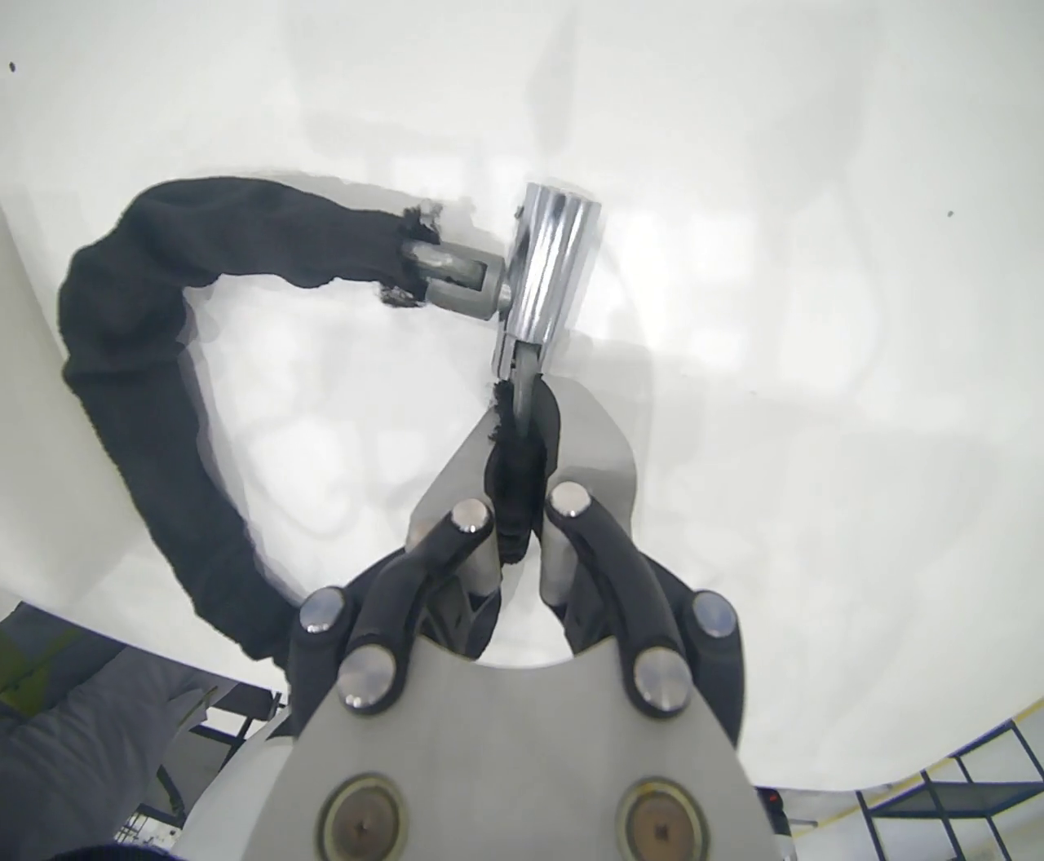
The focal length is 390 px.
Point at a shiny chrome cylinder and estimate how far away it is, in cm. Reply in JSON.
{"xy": [556, 222], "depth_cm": 8.6}
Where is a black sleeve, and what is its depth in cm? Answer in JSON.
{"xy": [190, 231], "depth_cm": 8.5}
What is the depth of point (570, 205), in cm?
8.5
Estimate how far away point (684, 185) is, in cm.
9.0
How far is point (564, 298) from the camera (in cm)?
9.4
